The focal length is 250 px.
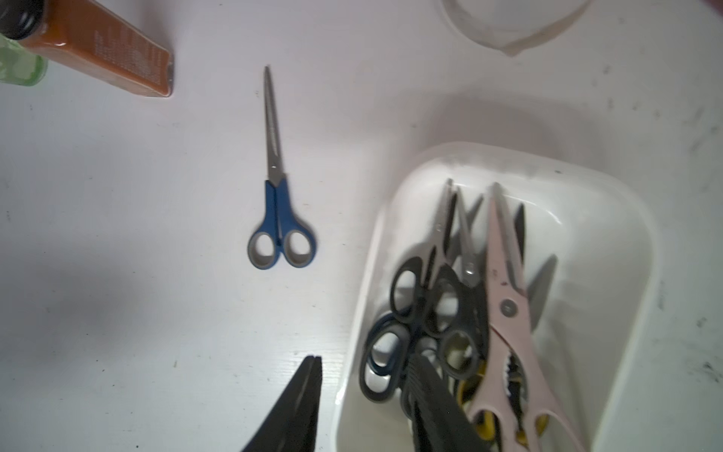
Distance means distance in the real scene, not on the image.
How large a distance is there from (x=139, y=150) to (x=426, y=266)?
0.998ft

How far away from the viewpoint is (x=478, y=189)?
213 mm

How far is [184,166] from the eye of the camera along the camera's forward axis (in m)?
0.253

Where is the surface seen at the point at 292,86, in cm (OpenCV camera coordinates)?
(-6.2, -11.8, 23.2)

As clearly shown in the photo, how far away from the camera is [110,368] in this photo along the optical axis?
0.285m

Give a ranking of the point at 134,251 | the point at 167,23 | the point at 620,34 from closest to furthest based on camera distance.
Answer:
1. the point at 620,34
2. the point at 167,23
3. the point at 134,251

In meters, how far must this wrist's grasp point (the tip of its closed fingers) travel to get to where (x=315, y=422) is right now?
0.028

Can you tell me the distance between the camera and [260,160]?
242 millimetres

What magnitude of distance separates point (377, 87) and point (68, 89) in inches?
12.87

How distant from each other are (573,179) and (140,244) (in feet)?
1.280

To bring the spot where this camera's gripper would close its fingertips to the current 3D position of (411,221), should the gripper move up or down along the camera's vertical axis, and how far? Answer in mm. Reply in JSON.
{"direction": "up", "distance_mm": 53}

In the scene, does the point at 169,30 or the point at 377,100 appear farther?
the point at 169,30

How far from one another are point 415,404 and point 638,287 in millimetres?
160

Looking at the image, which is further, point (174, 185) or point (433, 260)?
point (174, 185)

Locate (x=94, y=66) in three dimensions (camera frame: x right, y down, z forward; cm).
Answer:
(-20.5, -11.3, 19.5)

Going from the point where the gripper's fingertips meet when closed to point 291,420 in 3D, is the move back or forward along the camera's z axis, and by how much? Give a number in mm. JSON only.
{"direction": "back", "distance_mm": 30}

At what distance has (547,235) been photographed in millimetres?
208

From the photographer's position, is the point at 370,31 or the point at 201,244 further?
the point at 201,244

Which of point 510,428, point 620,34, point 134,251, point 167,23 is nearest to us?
point 510,428

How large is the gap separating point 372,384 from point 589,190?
0.744ft

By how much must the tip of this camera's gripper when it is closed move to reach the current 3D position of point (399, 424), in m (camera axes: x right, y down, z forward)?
(0.035, 0.119, 0.136)

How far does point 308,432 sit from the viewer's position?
82mm

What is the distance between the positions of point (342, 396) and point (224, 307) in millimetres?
152

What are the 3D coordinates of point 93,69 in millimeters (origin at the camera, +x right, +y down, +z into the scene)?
(-212, -114, 200)

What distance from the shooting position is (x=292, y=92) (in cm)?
23.3

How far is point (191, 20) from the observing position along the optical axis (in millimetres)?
241

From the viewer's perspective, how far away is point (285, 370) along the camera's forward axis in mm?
254
